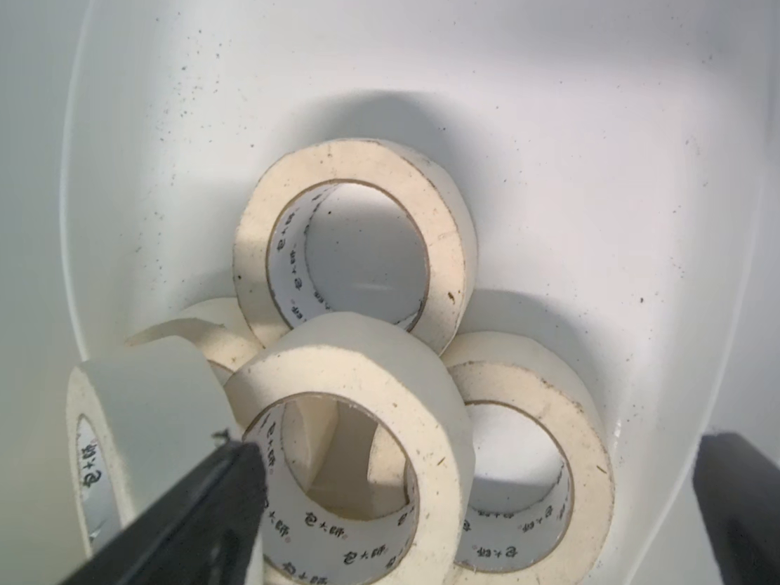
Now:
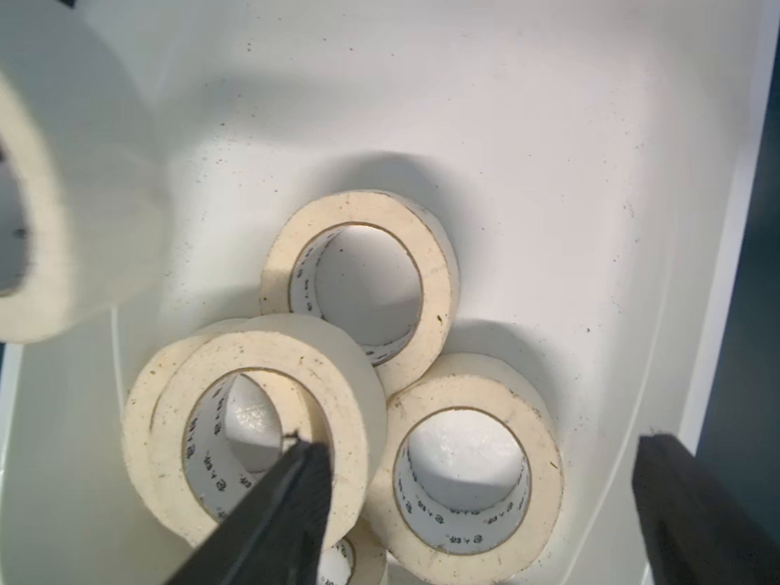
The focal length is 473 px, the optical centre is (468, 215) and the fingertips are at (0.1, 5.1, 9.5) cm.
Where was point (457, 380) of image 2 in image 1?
[475, 369]
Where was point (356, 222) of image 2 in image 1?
[342, 179]
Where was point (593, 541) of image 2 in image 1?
[656, 553]
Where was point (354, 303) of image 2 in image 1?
[352, 277]
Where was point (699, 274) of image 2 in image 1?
out of view
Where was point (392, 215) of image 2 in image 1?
[386, 169]
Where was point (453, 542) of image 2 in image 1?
[481, 556]
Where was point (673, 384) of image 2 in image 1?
[771, 375]
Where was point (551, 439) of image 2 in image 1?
[597, 438]
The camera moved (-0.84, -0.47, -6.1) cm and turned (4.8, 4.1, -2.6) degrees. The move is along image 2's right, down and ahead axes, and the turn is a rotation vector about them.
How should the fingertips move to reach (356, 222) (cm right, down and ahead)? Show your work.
Match in image 1: (342, 179)
Lens distortion: small
Without the rotation = (342, 179) rotated by (-4.8, -4.1, 2.6) degrees = (306, 212)
Shift in x = 306 − 356 = -50 px
Pixels from centre = 306 − 468 = -162 px
Depth = (focal length × move right − pixels from centre × move ahead) / shift = (473 × (-0.84) − (-162) × (-6.1)) / (-50) = (-397.32 − 988.2) / (-50) = -1385.52 / (-50) = 27.7 cm
Right of the camera = (x − centre x) × depth / focal length = (356 − 468) × 27.7 / 473 = -6.6 cm
Down from the camera = (y − centre y) × depth / focal length = (222 − 215) × 27.7 / 473 = 0.4 cm
From the fingertips = (right, down, depth) − fingertips = (-6.6, 0.4, 27.7) − (0.1, 5.1, 9.5) = (-6.7, -4.7, 18.2) cm
Would closing now pinch that exact spot? no
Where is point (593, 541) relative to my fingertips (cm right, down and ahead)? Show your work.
Match in image 1: (656, 553)
Lens distortion: small
Without the rotation = (656, 553) rotated by (-4.8, -4.1, 2.6) degrees = (612, 615)
Shift in y = 615 − 541 = 74 px
Pixels from centre = 615 − 215 = 400 px
Depth = (focal length × move down − pixels from centre × move ahead) / shift = (473 × (-0.47) − 400 × (-6.1)) / 74 = (-222.31 − (-2440)) / 74 = 2217.69 / 74 = 30.0 cm
Right of the camera ≈ 8.0 cm
Down from the camera ≈ 19.3 cm
From the fingertips = (right, down, depth) − fingertips = (8.0, 19.3, 30.0) − (0.1, 5.1, 9.5) = (7.9, 14.2, 20.5) cm
Would closing now pinch that exact spot? no
